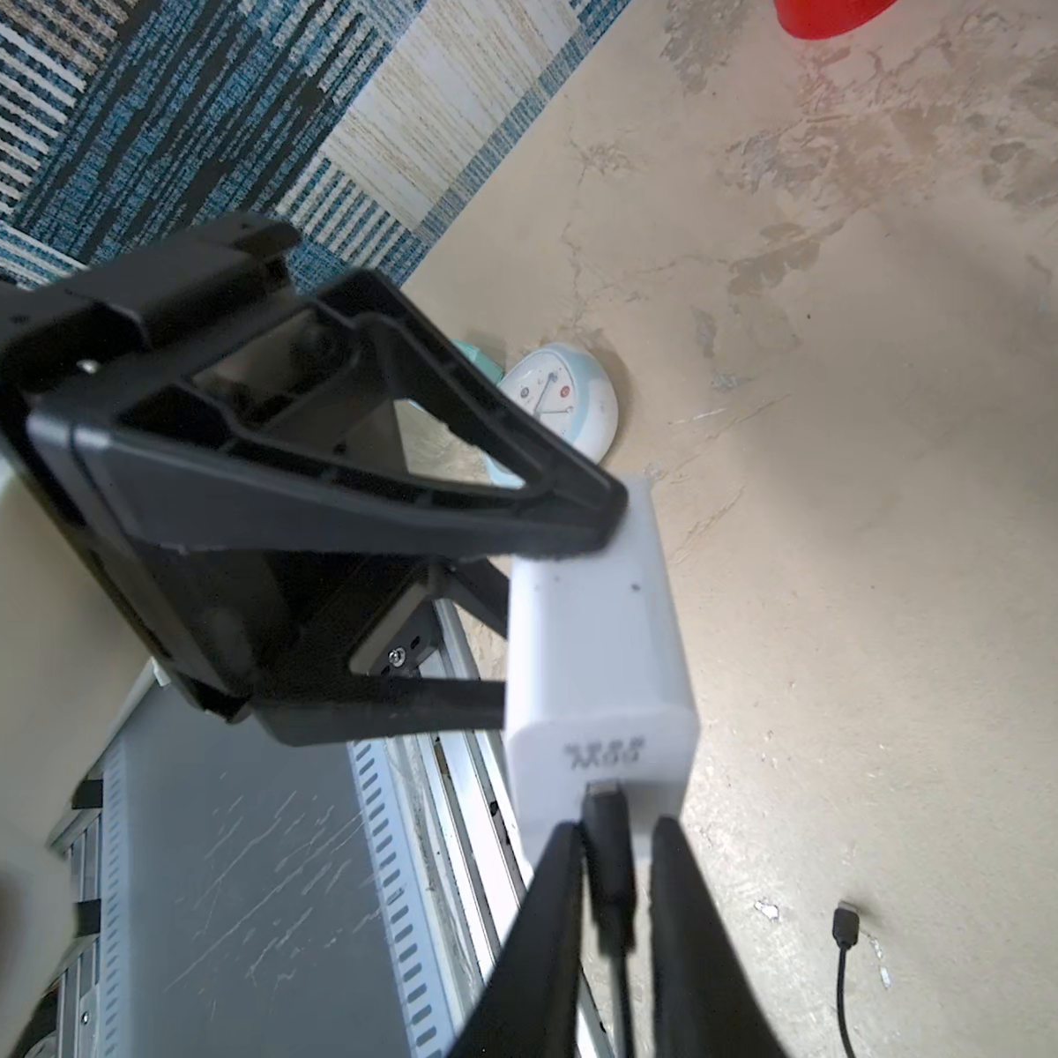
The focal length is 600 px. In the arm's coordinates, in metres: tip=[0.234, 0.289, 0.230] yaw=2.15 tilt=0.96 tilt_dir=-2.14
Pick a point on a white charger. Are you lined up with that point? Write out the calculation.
White charger: at (599, 659)
Spot straight below the gripper: (621, 863)
Gap right in the image ≈ 0.003 m
Gap up in the image ≈ 0.028 m
Image right, in the arm's axes = (cos(yaw), sin(yaw)) = (cos(2.15), sin(2.15)) = (-0.547, 0.837)
Image up, in the arm's axes = (-sin(yaw), cos(yaw)) = (-0.837, -0.547)
Move = gap right × image right + gap up × image up = 0.003 × (-0.547, 0.837) + 0.028 × (-0.837, -0.547) = (-0.025, -0.013) m
New position = tip + move = (0.234, 0.289) + (-0.025, -0.013) = (0.209, 0.276) m
Length of the move = √((-0.025)² + (-0.013)²) = 0.028 m
Lined up (within 0.02 m)? 0.028 ≥ 0.02, so no
